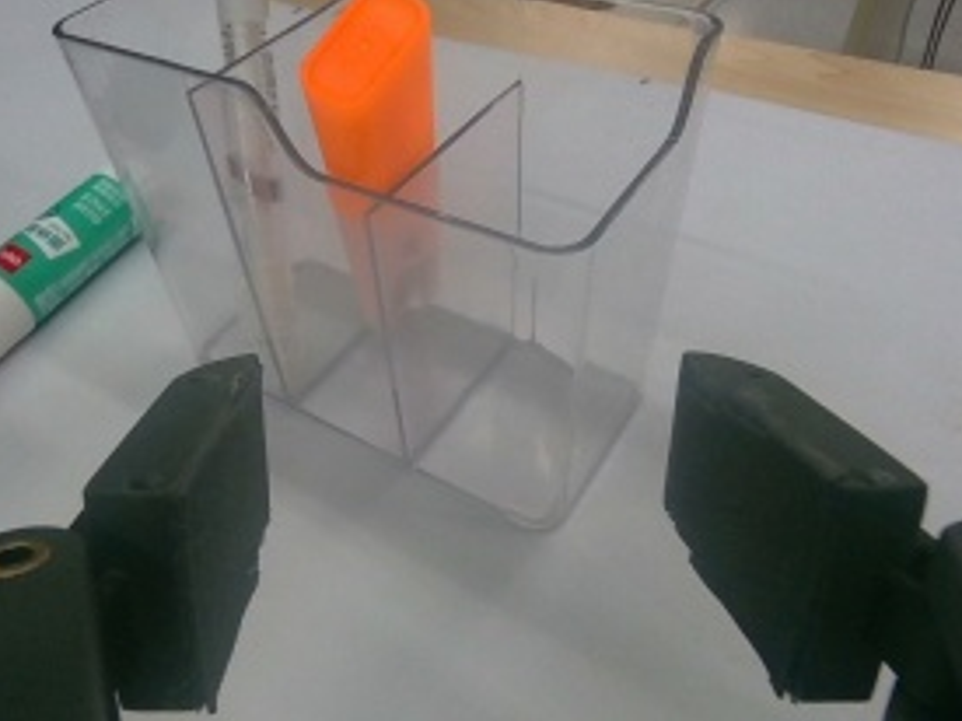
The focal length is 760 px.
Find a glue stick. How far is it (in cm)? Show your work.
Position in the image: (26, 278)
Opposite edges: (4, 246), (55, 307)
Apparent size = √((55 − 4)² + (307 − 246)²) = 80 px
Physical size ≈ 2.4 cm
Distance from the camera = focal length × physical size / apparent size = 760 × 2.4 / 80 = 22.8 cm
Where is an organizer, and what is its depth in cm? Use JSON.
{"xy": [446, 302], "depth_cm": 14.6}
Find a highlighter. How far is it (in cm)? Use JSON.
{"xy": [393, 145], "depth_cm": 14.9}
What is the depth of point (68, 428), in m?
0.225
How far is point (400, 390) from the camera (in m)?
0.179
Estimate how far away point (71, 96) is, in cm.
36.7
